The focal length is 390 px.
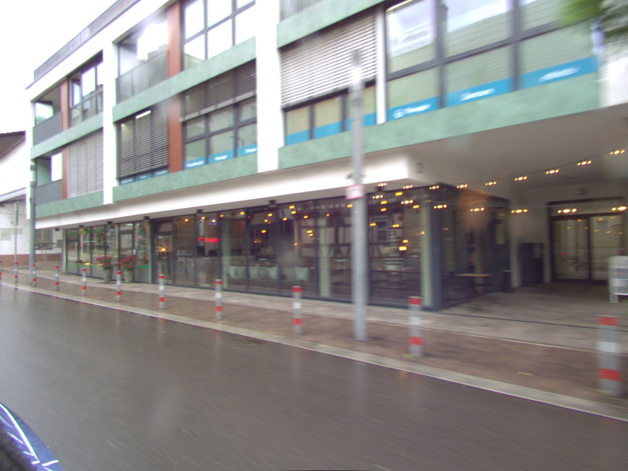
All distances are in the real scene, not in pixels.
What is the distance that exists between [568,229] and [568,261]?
125 cm

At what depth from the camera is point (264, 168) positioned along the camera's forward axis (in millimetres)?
9268

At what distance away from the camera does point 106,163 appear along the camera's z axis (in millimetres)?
14511

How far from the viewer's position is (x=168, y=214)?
46.7ft

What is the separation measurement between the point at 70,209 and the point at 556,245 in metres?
18.6

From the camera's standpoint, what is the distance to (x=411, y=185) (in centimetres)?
855

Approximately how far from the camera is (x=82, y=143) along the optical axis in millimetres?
16395

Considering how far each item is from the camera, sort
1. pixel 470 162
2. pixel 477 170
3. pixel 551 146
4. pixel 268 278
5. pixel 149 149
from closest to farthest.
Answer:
pixel 551 146, pixel 470 162, pixel 477 170, pixel 268 278, pixel 149 149

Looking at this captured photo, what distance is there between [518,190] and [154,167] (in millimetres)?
11765

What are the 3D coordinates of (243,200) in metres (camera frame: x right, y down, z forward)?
(-1.86, -0.91, 10.44)

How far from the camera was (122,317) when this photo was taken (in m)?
14.3

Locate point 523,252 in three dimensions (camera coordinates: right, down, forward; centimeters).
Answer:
(661, 53, 1209)

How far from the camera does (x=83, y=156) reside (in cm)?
1630

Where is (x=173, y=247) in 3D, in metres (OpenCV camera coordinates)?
(-5.10, 0.44, 14.48)

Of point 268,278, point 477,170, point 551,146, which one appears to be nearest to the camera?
point 551,146

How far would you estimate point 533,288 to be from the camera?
37.4 ft

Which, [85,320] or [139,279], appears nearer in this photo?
[85,320]

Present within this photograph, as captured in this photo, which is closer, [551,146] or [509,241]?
[551,146]

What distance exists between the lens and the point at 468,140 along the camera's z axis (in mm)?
6938

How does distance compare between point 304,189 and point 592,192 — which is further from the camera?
point 592,192

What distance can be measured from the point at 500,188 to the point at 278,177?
6.55m

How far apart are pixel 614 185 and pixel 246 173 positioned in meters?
11.0

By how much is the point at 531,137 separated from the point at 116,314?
14.0m
